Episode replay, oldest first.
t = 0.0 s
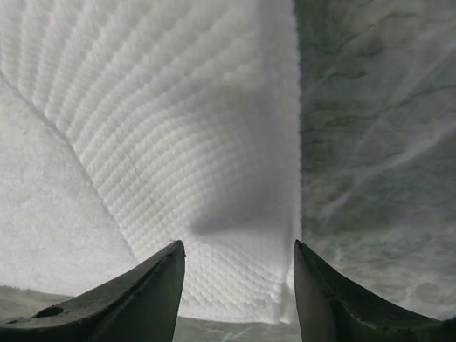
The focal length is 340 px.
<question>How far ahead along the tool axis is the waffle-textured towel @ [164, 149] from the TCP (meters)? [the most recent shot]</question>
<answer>0.019 m</answer>
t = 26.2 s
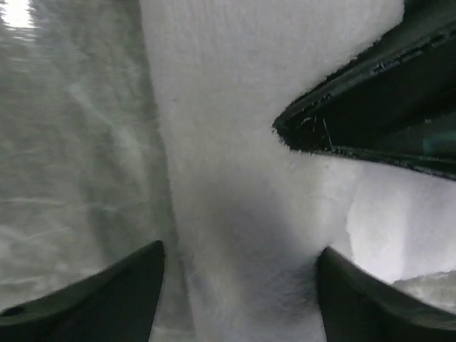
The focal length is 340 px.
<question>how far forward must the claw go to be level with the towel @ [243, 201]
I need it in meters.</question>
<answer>0.005 m</answer>
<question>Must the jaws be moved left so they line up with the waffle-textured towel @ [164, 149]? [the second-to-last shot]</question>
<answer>yes</answer>
